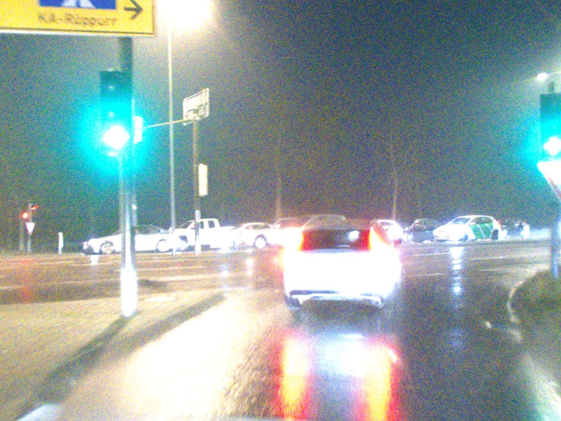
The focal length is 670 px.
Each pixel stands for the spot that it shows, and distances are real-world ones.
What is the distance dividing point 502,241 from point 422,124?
105 ft

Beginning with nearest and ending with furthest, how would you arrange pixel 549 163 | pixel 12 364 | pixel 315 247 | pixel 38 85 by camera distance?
pixel 12 364, pixel 38 85, pixel 315 247, pixel 549 163

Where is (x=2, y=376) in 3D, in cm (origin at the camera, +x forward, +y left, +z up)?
(613, 257, -146)

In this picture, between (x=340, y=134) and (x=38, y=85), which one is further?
(x=340, y=134)

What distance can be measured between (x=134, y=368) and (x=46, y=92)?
436cm

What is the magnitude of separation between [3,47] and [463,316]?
7.75 metres

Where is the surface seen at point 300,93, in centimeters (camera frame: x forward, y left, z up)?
(4724, -137, 787)

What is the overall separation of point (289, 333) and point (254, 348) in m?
1.60

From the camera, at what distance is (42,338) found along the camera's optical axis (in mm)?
7982

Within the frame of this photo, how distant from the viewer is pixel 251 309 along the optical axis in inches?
442

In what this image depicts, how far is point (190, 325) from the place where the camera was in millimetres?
9649

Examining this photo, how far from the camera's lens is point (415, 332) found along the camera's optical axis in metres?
9.09

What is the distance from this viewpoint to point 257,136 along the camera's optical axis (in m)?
45.8

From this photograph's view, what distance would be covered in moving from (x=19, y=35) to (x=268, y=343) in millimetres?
5287

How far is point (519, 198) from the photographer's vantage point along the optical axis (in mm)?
12432

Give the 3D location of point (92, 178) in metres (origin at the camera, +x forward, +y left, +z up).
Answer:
(54.04, 15.31, 2.51)

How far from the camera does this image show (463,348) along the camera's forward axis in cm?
793

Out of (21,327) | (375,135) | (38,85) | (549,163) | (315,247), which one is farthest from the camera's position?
(375,135)

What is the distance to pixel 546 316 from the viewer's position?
9.45 meters

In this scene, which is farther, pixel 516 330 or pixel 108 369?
pixel 516 330

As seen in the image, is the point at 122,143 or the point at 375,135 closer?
the point at 122,143

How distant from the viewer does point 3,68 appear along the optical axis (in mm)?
9274

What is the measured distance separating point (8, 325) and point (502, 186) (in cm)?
890
